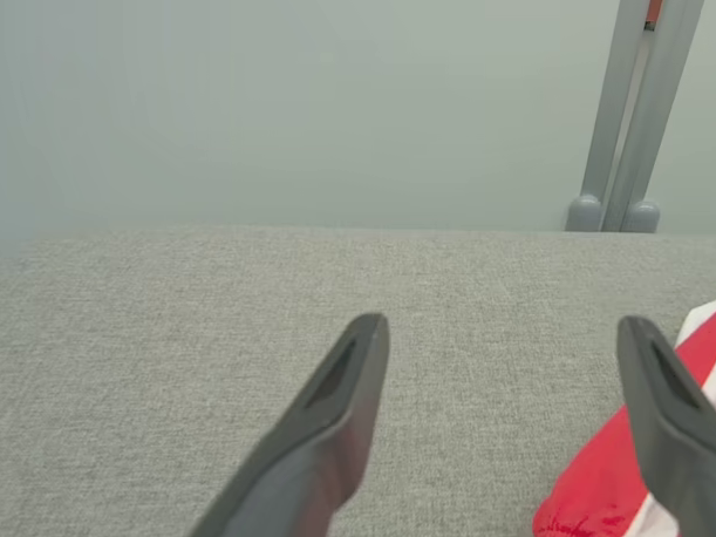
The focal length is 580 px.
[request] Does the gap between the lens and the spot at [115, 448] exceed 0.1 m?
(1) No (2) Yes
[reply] (2) Yes
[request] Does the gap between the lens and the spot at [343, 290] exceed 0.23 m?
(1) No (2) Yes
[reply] (2) Yes
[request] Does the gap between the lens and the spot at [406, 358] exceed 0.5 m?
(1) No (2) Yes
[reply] (1) No
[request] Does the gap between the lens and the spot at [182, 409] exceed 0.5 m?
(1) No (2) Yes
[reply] (1) No
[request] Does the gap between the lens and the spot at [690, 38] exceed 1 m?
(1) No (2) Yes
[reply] (1) No
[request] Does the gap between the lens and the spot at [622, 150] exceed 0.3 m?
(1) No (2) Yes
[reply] (2) Yes
